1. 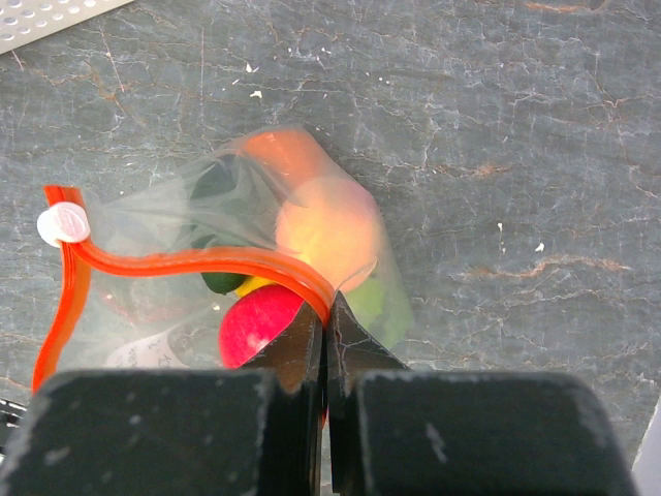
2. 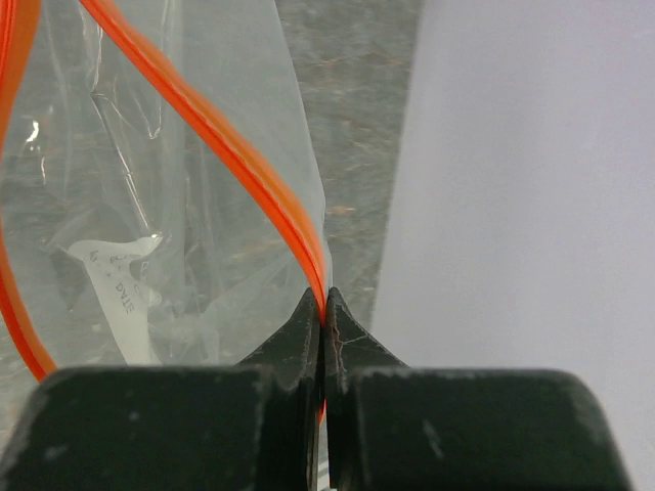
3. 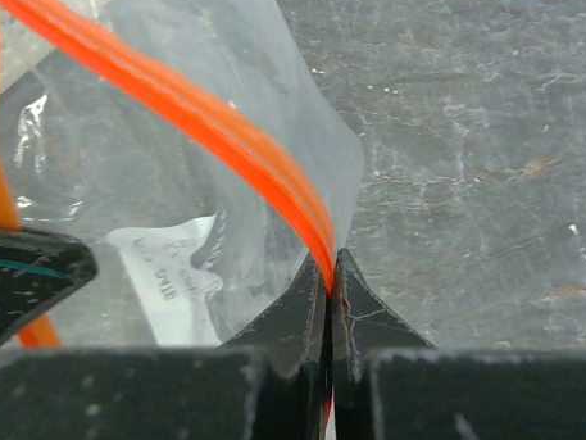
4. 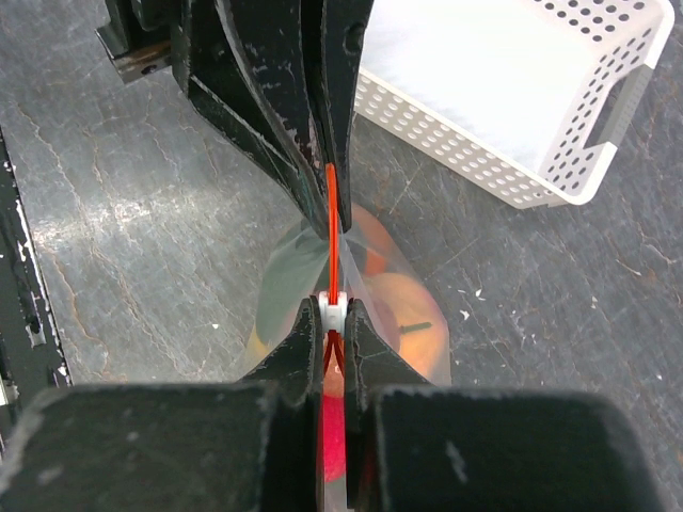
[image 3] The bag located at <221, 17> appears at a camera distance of 40 cm.
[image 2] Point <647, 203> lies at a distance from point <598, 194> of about 4 cm.
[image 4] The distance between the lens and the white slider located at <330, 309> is 13 cm.
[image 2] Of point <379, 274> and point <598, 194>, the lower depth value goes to point <598, 194>.
